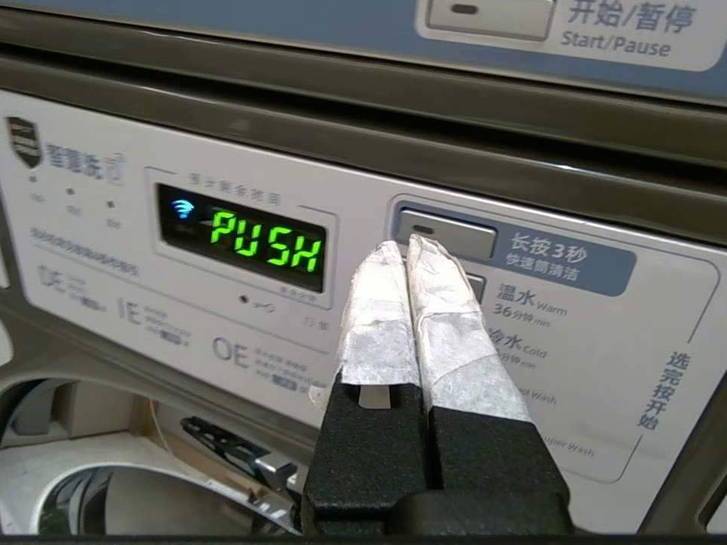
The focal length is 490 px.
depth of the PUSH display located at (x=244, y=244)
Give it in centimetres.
17.6 centimetres
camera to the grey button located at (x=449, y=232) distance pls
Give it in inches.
5.9 inches
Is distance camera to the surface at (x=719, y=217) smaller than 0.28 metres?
yes
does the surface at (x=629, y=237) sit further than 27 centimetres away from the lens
no
